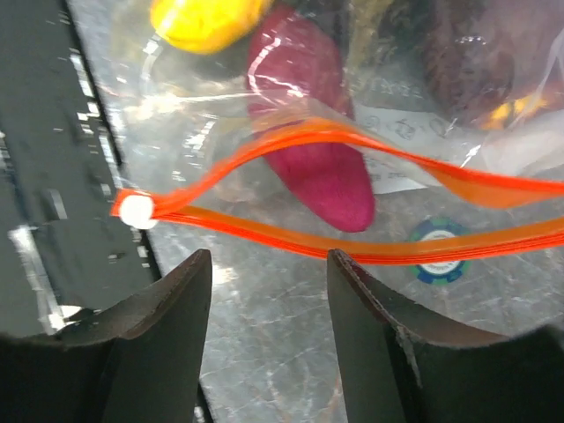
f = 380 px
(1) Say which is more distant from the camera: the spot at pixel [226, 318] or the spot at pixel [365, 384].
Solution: spot at pixel [226, 318]
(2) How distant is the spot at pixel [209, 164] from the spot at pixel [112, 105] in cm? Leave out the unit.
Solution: 6.4
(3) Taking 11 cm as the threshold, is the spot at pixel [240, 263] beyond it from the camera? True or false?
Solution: True
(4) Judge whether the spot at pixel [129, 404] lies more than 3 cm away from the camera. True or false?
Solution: True
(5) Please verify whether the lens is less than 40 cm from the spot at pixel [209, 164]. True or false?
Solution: True
